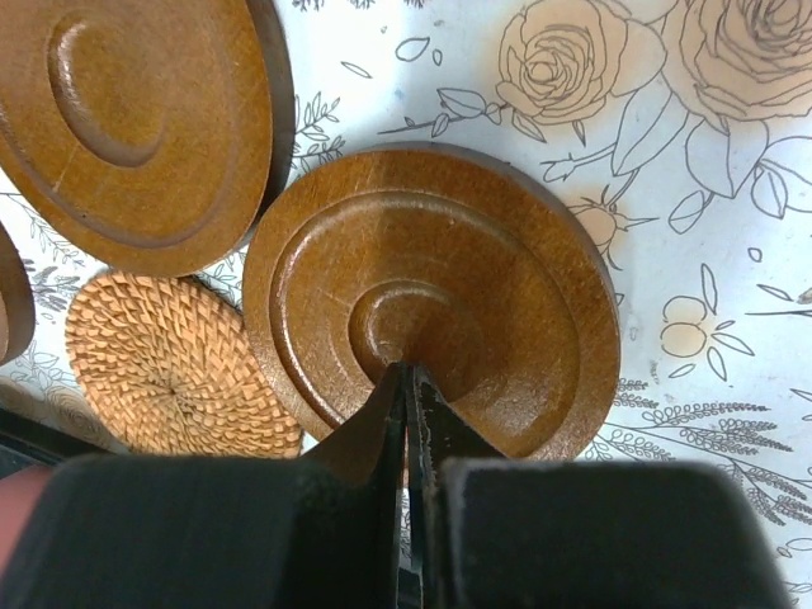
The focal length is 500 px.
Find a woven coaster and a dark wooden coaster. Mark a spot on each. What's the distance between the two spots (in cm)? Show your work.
Woven coaster: at (165, 364), depth ≈ 18.7 cm
Dark wooden coaster: at (440, 263), depth ≈ 12.8 cm
Difference across the image ≈ 10.6 cm
Depth difference = 18.7 − 12.8 = 5.9 cm
Straight-line distance = √(difference across the image² + depth difference²) = √(10.6² + 5.9²) = 12.1 cm
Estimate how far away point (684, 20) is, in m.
0.097
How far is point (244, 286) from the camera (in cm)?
14.9
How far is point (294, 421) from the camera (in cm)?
17.6
